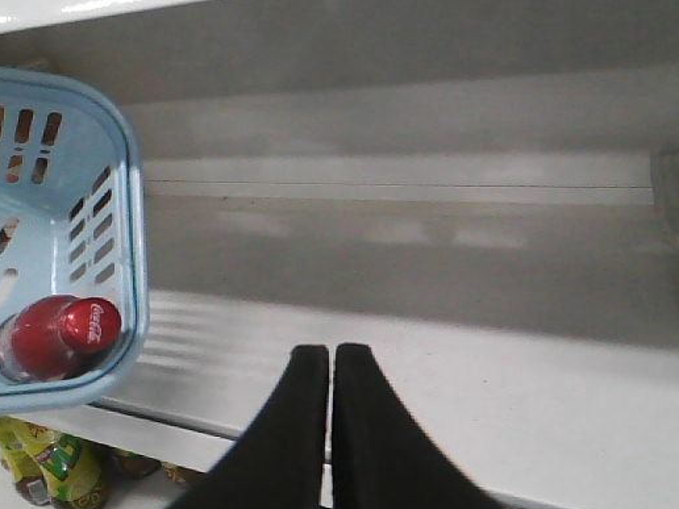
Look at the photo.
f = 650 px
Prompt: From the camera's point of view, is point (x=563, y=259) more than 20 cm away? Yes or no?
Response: Yes

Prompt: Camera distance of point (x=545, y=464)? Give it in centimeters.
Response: 35.7 cm

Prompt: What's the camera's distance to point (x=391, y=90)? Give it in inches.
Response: 24.8 in

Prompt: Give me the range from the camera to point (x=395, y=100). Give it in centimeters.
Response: 63.2 cm

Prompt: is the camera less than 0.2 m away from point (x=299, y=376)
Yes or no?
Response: Yes

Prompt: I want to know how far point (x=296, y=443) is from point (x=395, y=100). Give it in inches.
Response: 22.9 in

